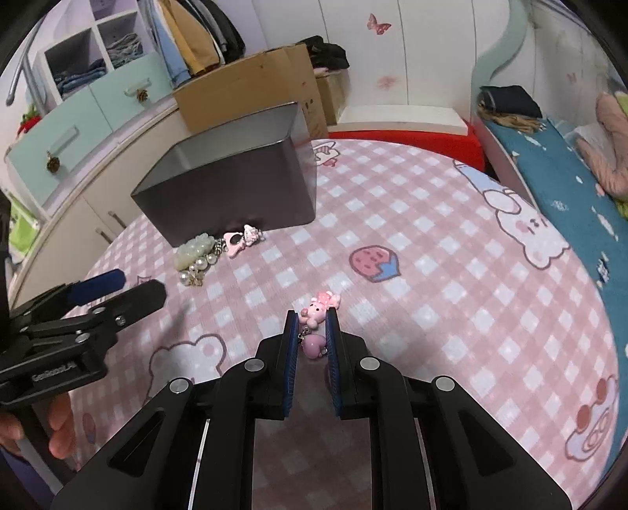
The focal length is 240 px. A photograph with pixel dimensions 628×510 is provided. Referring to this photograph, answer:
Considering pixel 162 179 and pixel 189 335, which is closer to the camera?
pixel 189 335

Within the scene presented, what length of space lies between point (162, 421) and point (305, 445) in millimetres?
71

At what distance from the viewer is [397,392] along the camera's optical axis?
0.063 metres

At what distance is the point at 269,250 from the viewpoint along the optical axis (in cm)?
17.4

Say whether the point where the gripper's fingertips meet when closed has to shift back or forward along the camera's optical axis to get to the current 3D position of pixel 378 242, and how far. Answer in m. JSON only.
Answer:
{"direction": "forward", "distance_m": 0.026}

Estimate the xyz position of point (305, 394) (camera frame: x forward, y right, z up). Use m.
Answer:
(0.109, -0.002, -0.067)

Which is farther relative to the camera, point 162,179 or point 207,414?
point 162,179

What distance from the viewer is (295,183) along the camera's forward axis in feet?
0.507

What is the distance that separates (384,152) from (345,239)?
0.400 ft

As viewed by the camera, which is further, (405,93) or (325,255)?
(405,93)

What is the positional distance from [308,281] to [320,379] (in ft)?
0.200

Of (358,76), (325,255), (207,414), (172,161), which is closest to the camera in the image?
(207,414)

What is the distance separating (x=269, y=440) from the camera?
0.096 metres

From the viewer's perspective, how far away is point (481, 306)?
0.363 ft

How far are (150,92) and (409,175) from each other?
106.1cm

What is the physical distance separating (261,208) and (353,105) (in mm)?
1396

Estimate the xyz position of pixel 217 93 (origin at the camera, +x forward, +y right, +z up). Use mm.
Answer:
(634, -311, 566)

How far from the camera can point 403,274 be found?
0.137 m

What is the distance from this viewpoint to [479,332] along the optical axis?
10.3 centimetres

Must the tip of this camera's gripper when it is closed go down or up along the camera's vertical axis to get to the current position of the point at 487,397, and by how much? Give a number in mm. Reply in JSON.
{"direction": "down", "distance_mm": 31}

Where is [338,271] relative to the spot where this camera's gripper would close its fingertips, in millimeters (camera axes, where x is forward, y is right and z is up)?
(21, 16, 30)

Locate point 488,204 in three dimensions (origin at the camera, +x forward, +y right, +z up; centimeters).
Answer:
(15.1, 14.3, 4.5)

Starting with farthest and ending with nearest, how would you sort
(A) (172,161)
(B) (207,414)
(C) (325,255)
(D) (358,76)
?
(D) (358,76) > (A) (172,161) > (C) (325,255) > (B) (207,414)

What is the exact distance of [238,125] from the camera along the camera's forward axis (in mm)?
205

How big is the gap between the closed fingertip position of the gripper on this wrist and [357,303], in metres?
0.029

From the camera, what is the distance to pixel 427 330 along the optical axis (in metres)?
0.113

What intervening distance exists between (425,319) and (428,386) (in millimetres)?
56
